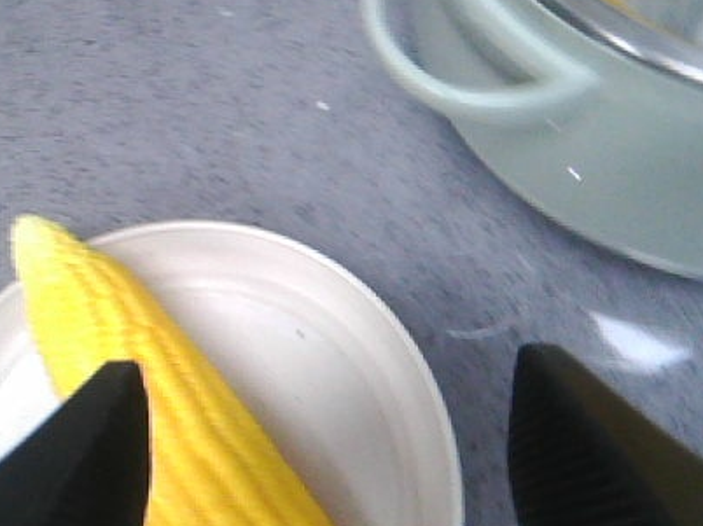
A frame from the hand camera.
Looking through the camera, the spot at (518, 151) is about 0.28 m away.
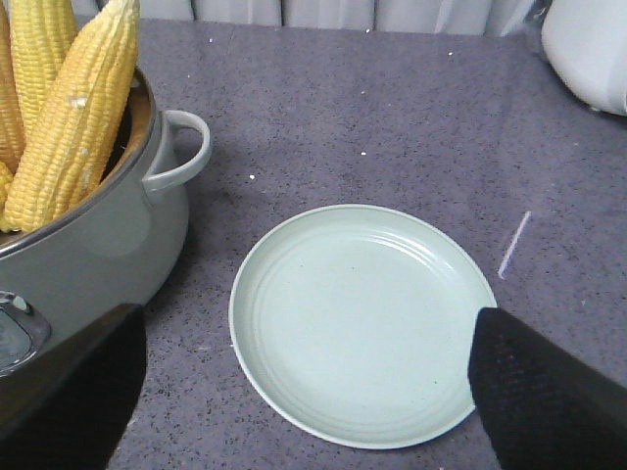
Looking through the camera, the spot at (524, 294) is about 0.41 m away.
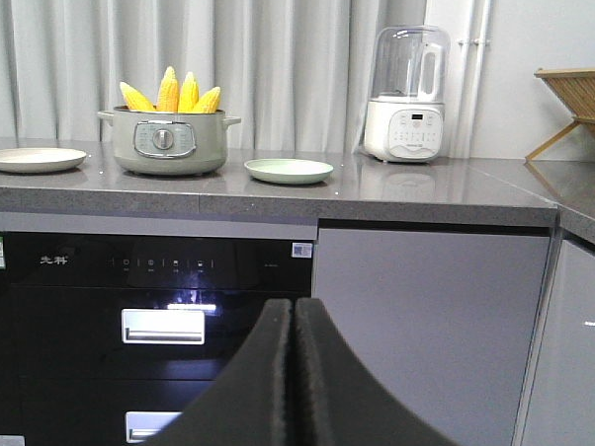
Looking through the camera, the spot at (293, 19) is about 1.41 m away.
